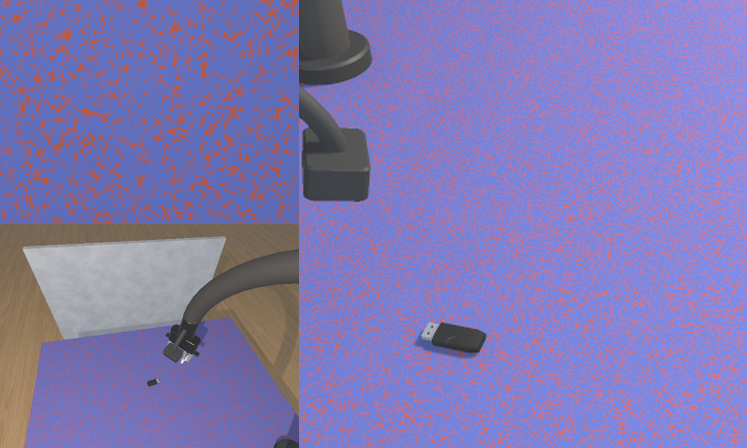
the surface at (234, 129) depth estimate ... 144 millimetres.
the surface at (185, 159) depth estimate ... 142 millimetres.
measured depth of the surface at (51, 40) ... 124 millimetres.
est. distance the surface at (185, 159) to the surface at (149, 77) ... 37 millimetres.
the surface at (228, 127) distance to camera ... 144 millimetres.
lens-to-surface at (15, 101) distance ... 125 millimetres.
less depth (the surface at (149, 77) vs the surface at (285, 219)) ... The surface at (149, 77).
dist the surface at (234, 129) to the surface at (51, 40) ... 79 millimetres.
